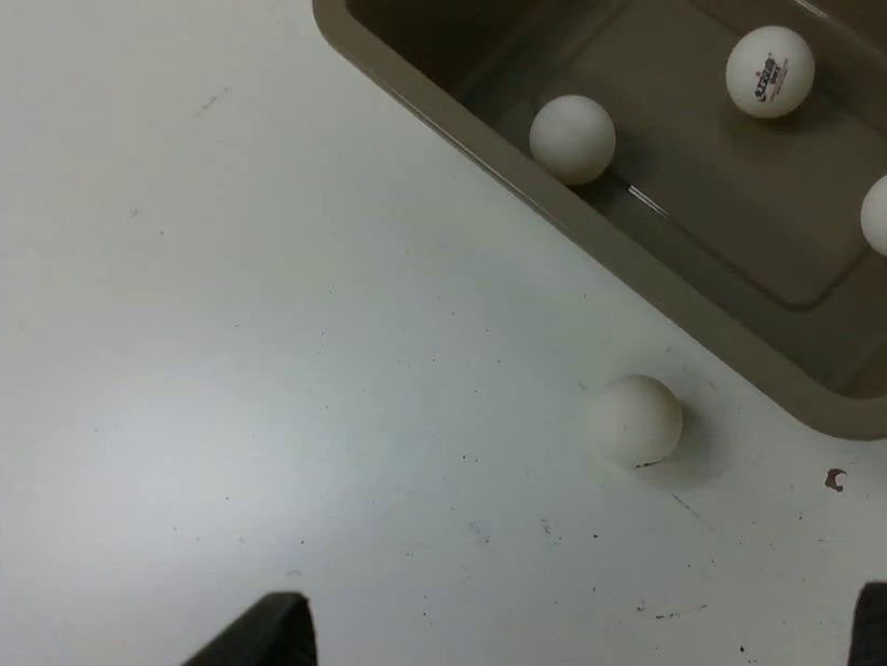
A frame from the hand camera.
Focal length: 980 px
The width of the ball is 4.1 cm.
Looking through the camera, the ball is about 40.8 cm away.
